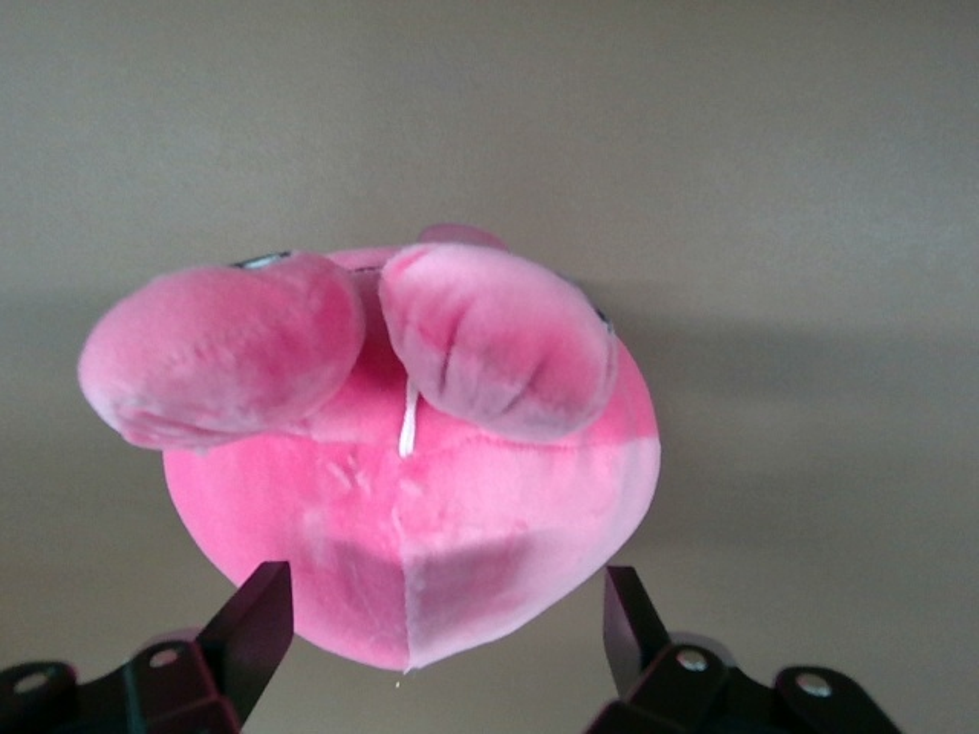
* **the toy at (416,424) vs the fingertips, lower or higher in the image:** Higher
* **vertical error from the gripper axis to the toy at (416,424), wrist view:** Up 1.9 in
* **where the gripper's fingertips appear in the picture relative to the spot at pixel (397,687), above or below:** Above
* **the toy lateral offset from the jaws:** Left 0.3 in
